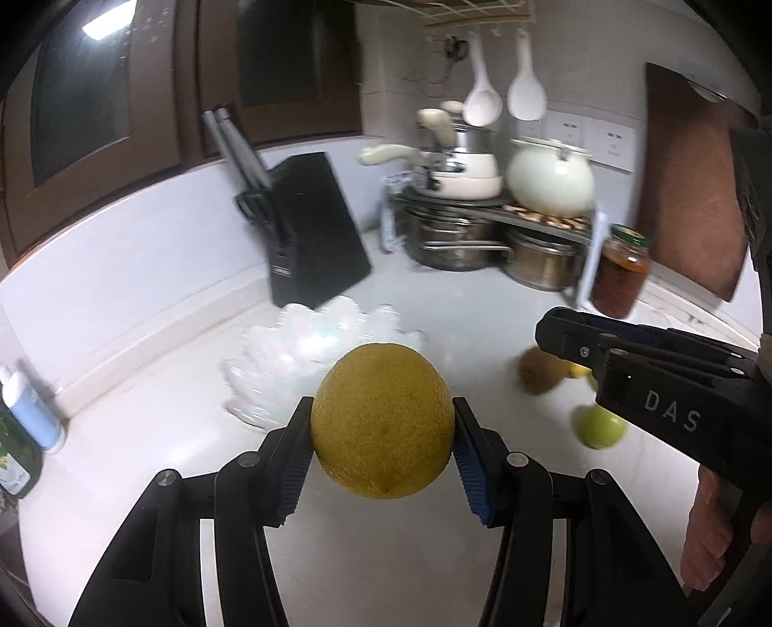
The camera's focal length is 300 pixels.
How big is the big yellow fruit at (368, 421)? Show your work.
True span ≈ 4.9 cm
Edges: (310, 421), (454, 421)
Span in the image = 454 − 310 = 144 px
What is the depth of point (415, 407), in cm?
9.1
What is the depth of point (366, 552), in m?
0.177
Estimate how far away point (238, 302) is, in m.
0.450
